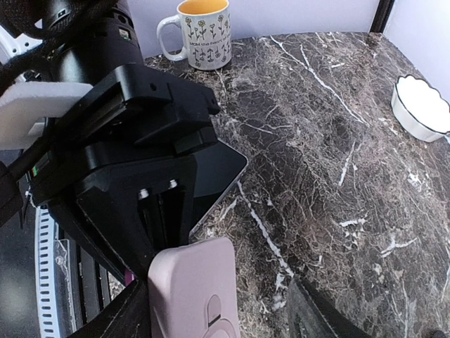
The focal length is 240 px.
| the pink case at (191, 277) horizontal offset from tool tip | 13 millimeters to the left |
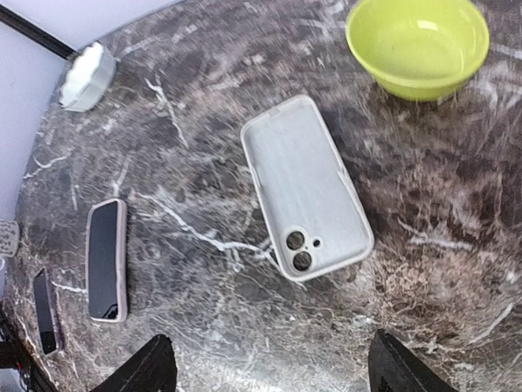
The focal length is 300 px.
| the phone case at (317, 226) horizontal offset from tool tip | 35 millimeters to the right |
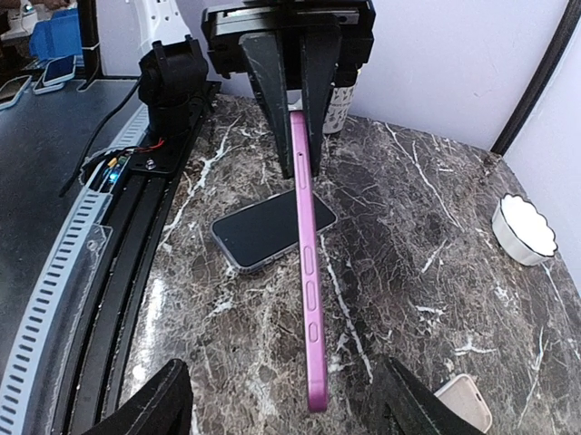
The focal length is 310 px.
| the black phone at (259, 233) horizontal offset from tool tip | 27 millimeters to the left |
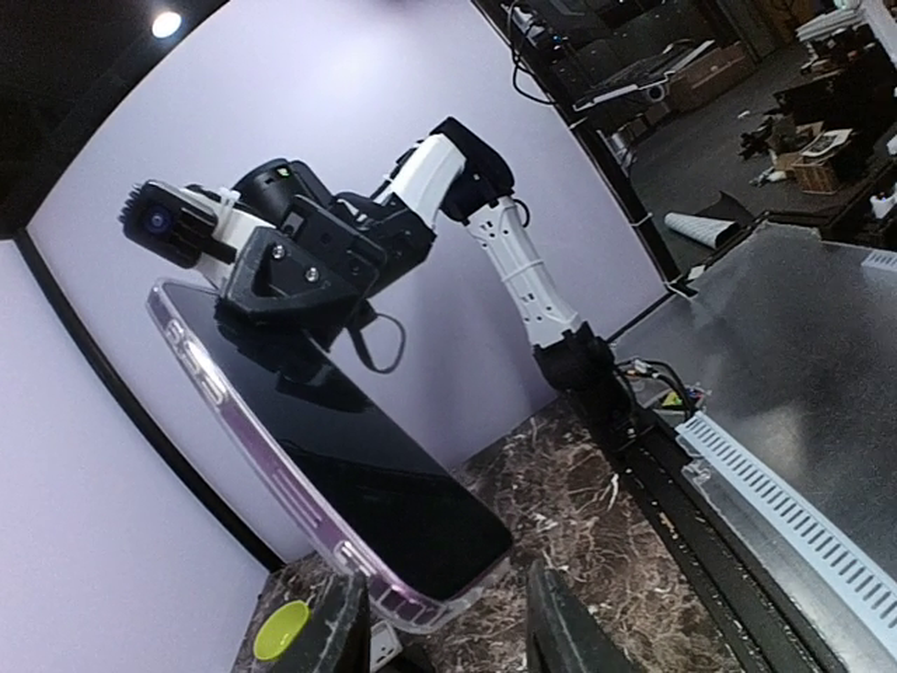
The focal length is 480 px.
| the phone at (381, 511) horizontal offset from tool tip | 17 millimeters to the left |
